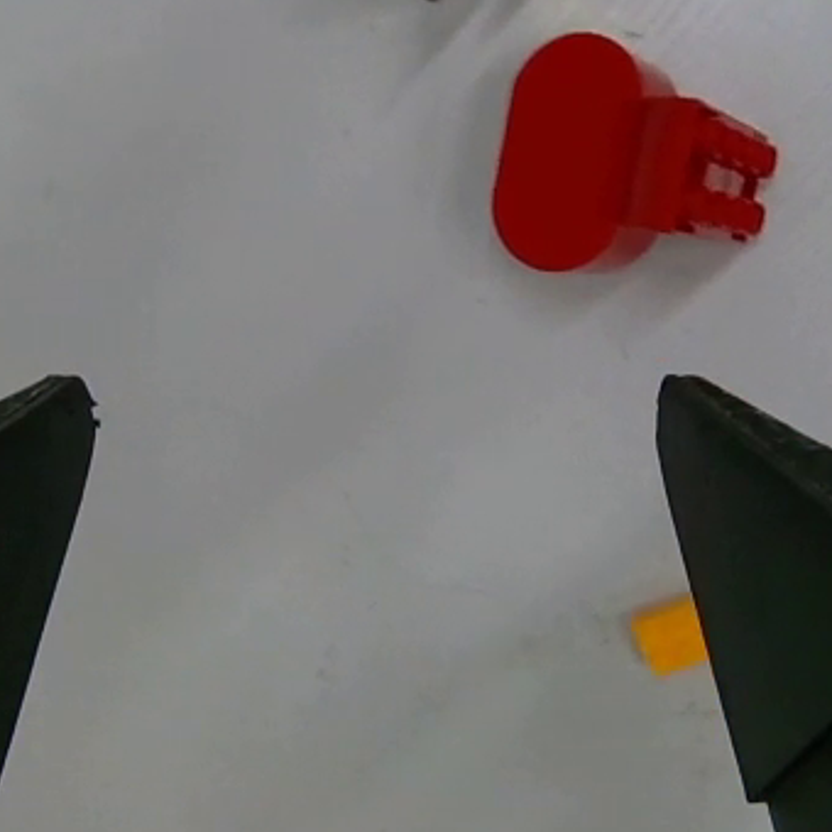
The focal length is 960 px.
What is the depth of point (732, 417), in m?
0.121
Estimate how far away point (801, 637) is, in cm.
9.7
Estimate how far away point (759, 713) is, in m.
0.109
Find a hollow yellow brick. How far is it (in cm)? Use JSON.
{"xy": [666, 632], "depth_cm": 27.9}
